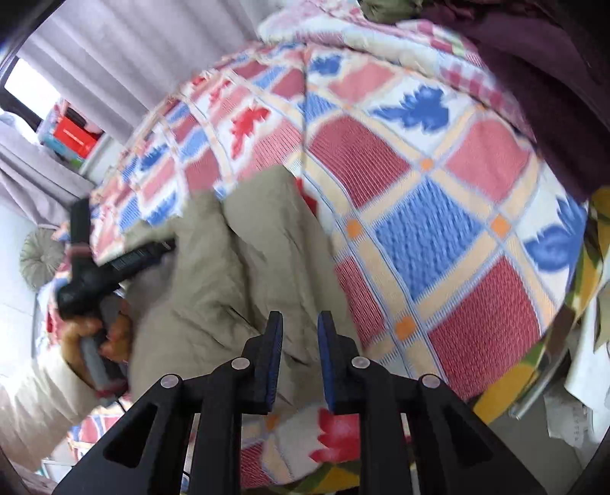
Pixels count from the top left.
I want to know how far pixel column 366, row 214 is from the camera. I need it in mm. 241
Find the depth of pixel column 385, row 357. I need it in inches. 6.9
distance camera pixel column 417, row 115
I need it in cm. 26.4
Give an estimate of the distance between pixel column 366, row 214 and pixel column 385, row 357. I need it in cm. 14.6
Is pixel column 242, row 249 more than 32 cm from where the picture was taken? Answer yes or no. no
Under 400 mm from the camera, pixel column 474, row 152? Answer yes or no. yes
